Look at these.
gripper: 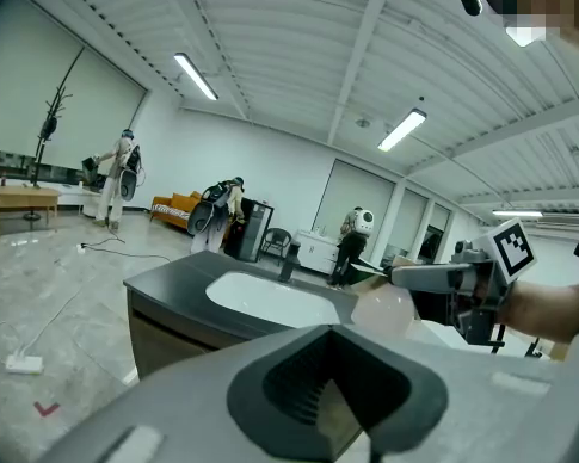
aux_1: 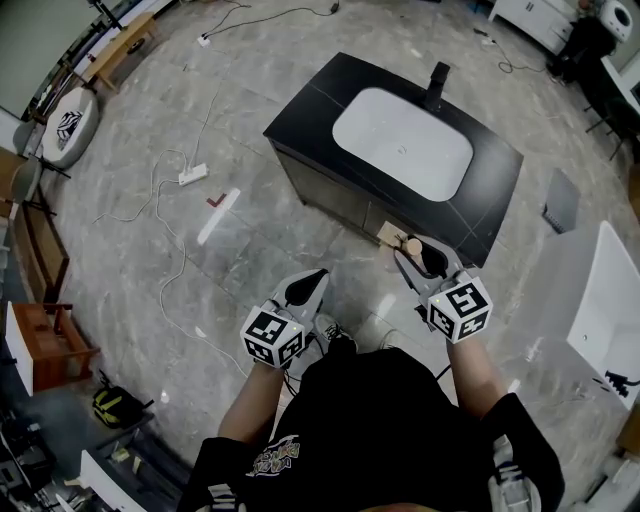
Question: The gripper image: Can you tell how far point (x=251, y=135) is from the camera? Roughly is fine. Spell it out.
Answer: Three thousand seven hundred ninety-seven millimetres

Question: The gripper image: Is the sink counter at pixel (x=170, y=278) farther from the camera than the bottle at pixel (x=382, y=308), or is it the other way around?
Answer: The sink counter

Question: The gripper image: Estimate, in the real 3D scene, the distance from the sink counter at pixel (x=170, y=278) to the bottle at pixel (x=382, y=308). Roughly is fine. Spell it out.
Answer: Five hundred sixty-one millimetres

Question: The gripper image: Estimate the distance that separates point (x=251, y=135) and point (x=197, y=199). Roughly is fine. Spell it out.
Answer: One thousand eight hundred six millimetres

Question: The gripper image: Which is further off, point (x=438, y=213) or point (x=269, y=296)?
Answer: Point (x=438, y=213)

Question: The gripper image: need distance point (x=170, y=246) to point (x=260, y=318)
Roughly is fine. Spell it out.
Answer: Two thousand seven hundred fifty-one millimetres

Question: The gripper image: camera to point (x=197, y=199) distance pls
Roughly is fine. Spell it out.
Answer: Three thousand eight hundred one millimetres

